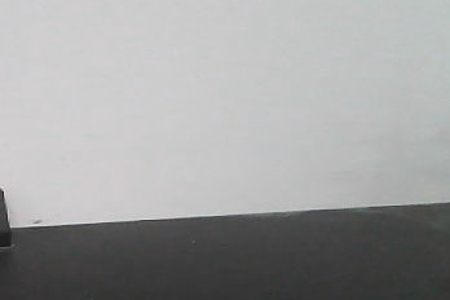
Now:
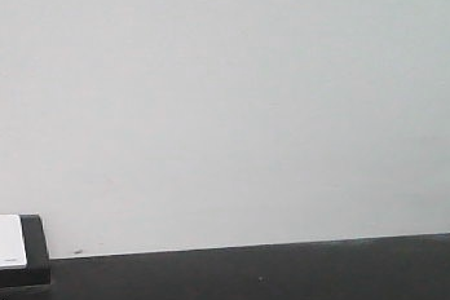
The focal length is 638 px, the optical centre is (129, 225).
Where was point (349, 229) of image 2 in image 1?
[281, 203]
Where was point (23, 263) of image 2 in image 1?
out of view
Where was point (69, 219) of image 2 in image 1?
[29, 192]
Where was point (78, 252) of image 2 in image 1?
[36, 222]
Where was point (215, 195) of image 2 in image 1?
[159, 172]
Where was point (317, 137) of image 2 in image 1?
[249, 121]
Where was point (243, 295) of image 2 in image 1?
[178, 255]
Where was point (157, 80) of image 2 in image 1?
[104, 69]
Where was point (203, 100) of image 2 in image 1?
[146, 87]
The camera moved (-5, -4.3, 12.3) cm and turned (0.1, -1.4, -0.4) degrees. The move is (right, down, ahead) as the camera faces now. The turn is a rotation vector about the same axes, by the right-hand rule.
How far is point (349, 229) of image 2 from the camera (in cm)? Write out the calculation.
Same point in image 1: (281, 203)
Lens distortion: small
Without the rotation = (281, 203) rotated by (-0.1, 1.4, 0.4) degrees = (298, 205)
Shift in x = 298 − 349 = -51 px
Pixels from centre = 298 − 129 = 169 px
Depth = (focal length × move right − pixels from centre × move ahead) ÷ shift = (638 × (-5) − 169 × 12.3) ÷ (-51) = (-3190 − 2078.7) ÷ (-51) = -5268.7 ÷ (-51) = 103.3 cm
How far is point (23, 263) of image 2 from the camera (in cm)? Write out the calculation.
Same point in image 1: out of view, so can't triangulate
Depth by eye ≈ 79.4 cm
